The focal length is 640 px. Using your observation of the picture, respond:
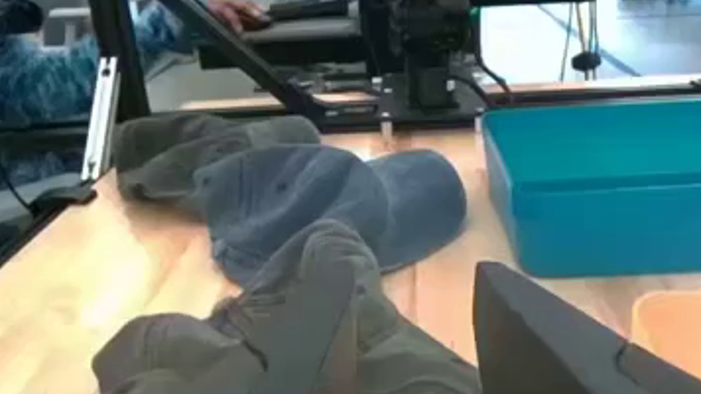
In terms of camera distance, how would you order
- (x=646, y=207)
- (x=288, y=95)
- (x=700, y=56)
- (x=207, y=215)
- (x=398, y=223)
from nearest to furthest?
1. (x=646, y=207)
2. (x=398, y=223)
3. (x=207, y=215)
4. (x=288, y=95)
5. (x=700, y=56)

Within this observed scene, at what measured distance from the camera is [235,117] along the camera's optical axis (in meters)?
0.81

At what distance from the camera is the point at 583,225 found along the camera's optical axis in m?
0.42

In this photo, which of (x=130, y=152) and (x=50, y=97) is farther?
(x=50, y=97)

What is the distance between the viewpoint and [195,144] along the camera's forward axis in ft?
2.01

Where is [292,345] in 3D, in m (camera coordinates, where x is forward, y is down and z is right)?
(0.073, 0.017, -0.007)

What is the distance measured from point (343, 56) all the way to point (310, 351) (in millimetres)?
1042

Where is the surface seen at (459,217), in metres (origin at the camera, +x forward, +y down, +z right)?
(0.504, 0.016, 0.086)

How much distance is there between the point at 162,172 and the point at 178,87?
0.35 meters

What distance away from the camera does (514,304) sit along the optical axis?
8.7cm

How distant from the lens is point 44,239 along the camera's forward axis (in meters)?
0.56

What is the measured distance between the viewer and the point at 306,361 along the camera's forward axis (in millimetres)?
69

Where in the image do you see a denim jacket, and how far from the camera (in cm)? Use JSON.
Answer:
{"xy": [46, 79], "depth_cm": 82.9}

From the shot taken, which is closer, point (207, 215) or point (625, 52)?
point (207, 215)

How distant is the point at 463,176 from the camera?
612mm

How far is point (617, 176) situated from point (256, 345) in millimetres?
574

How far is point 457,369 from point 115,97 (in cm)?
59.3

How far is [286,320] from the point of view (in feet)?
0.26
